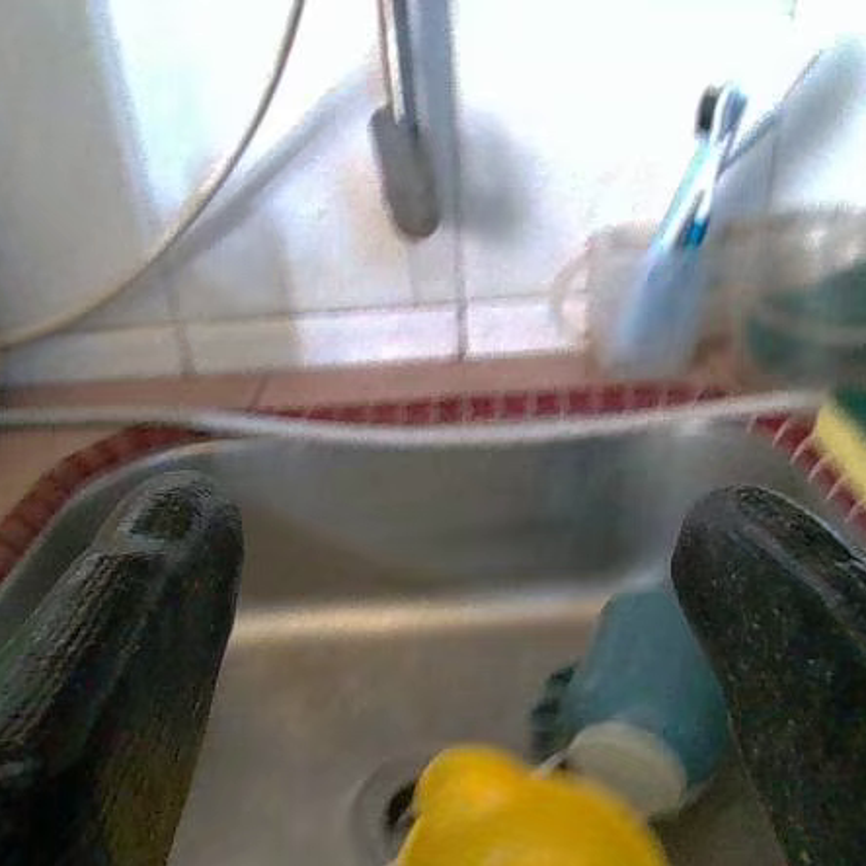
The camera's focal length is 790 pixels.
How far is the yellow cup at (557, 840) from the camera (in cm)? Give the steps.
True span ≈ 10.1 cm
Edge pixels: (404, 840), (656, 840)
Span in pixels = 656 - 404 = 252 px
Distance = focal length · true span / span in pixels = 790 · 10.1 / 252 = 31.7 cm
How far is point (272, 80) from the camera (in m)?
0.40
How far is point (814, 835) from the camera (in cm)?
7.4
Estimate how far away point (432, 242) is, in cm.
48.8
